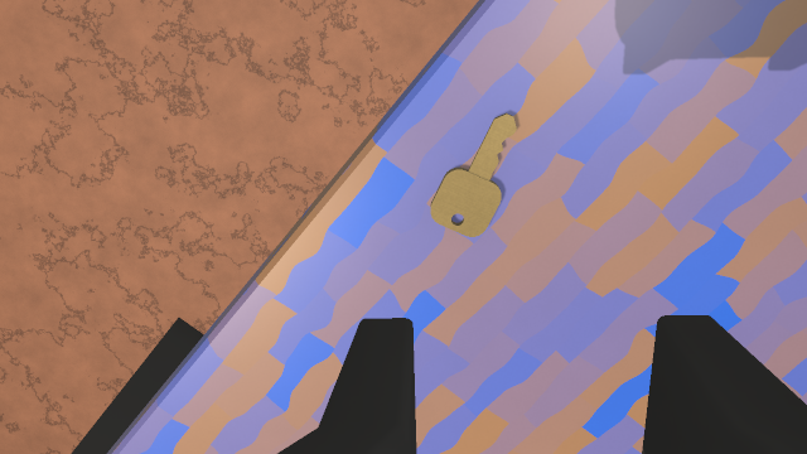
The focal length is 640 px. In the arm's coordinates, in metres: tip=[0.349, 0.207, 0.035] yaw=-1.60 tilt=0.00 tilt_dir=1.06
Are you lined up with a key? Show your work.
Key: pixel (473, 184)
Spot straight below the gripper: (471, 169)
Error right in the image: about 0.000 m
Error up in the image: about -0.005 m
Image right, in the arm's axes = (cos(yaw), sin(yaw)) = (cos(-1.60), sin(-1.60)) = (-0.029, -1.000)
Image up, in the arm's axes = (-sin(yaw), cos(yaw)) = (1.000, -0.029)
Move = error right * image right + error up * image up = 0.000 * (-0.029, -1.000) + (-0.005) * (1.000, -0.029) = (-0.005, 0.000) m
Goal = tip + move = (0.349, 0.207) + (-0.005, 0.000) = (0.344, 0.207) m
Distance to move = sqrt((-0.005)^2 + 0.000^2) = 0.005 m
Lined up (within 0.02 m)? 0.005 < 0.02, so yes
